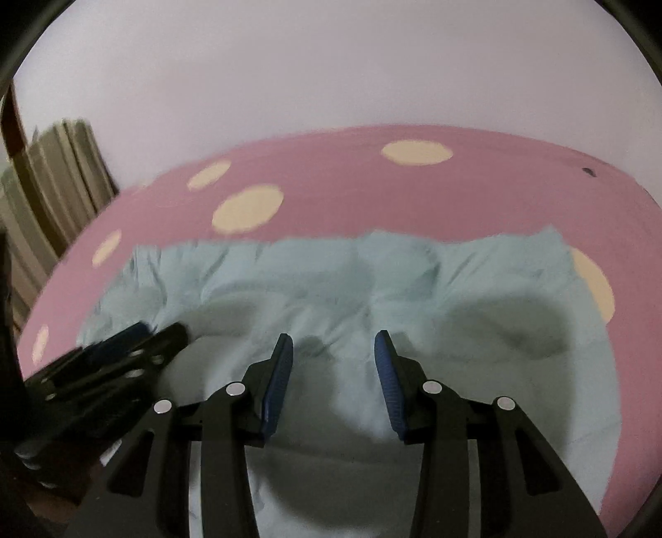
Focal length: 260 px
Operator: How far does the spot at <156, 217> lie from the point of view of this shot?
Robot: Approx. 0.348 m.
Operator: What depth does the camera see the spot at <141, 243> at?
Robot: Approx. 0.300 m.
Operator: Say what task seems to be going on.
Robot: Handling or folding a piece of fabric.
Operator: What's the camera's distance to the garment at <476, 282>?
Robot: Approx. 0.140 m.
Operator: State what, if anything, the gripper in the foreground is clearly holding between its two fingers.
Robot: Its two fingers are open, with nothing clearly held between them.
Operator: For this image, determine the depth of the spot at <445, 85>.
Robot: Approx. 0.329 m.
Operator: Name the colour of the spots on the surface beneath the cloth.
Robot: The spots are pale yellow.
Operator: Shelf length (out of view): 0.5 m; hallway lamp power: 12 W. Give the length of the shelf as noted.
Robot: 0.5 m
